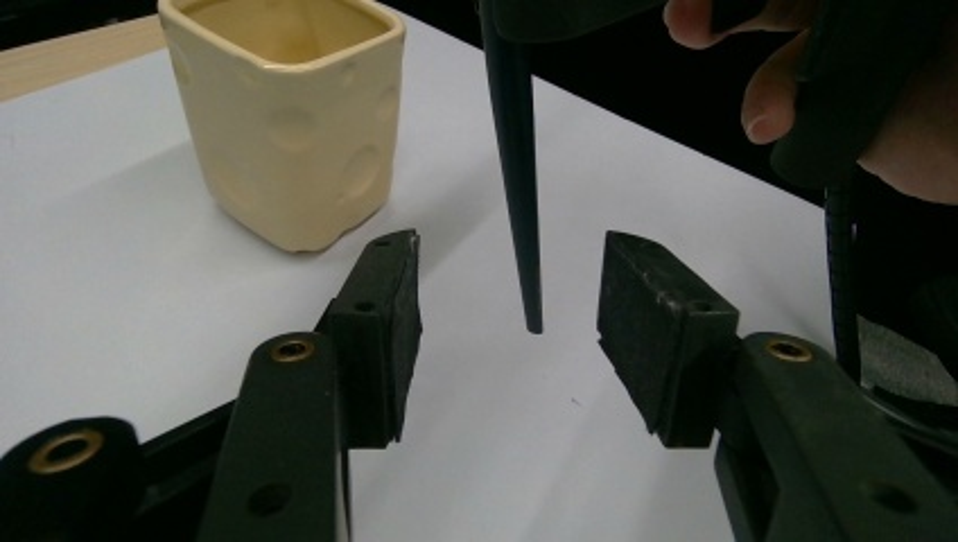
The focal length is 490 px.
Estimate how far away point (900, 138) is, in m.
0.14
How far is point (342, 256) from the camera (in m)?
0.27
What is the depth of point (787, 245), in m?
0.35
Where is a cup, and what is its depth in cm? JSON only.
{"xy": [288, 111], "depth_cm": 19.4}
